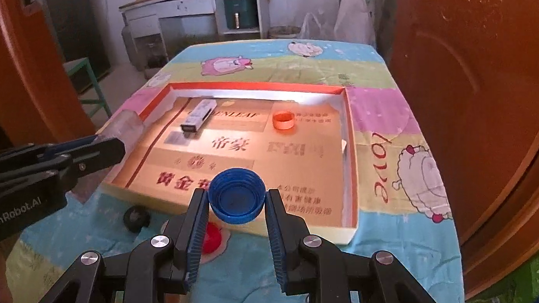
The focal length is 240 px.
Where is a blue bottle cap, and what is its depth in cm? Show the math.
Pixel: (236, 200)
Edges: (229, 168), (245, 223)
Span in the image = sqrt((245 - 229)^2 + (223 - 168)^2) = 57 px
True span: about 3.1 cm
Distance = focal length * true span / span in the image = 240 * 3.1 / 57 = 13.1 cm
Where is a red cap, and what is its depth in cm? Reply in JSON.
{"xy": [211, 241], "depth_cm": 20.2}
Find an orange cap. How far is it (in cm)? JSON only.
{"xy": [284, 121], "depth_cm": 30.9}
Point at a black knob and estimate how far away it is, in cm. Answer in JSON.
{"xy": [136, 218], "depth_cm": 22.9}
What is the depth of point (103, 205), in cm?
25.6
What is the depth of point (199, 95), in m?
0.41
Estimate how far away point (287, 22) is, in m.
1.90
